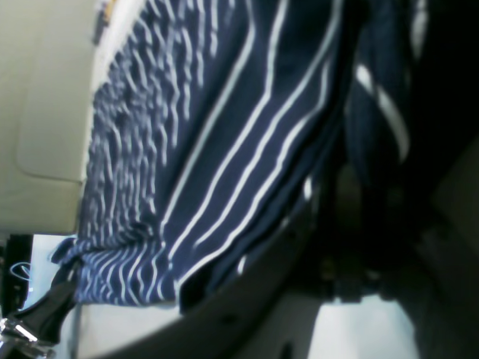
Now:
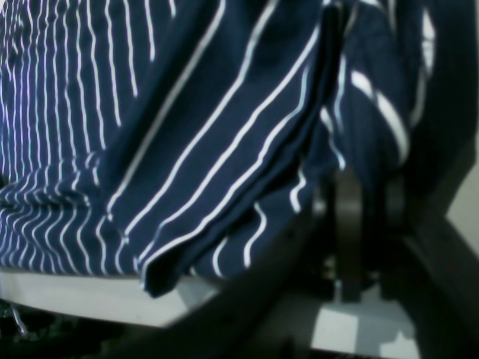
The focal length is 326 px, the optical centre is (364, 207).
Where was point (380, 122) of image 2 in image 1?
moved
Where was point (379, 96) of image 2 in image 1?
moved
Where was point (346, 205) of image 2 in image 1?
moved
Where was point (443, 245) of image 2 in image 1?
on the gripper
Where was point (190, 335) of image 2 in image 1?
on the gripper
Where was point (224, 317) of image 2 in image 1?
on the gripper
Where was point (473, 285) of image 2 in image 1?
on the gripper
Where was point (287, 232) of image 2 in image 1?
on the gripper
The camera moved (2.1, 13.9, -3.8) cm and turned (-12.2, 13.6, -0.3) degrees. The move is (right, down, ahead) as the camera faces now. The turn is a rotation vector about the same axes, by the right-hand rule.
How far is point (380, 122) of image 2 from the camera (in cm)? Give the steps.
In image 1: it moved, so can't triangulate
Depth by eye ≈ 9.5 cm
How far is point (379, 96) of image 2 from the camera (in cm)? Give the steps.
In image 1: it moved, so can't triangulate
Depth by eye ≈ 9.5 cm
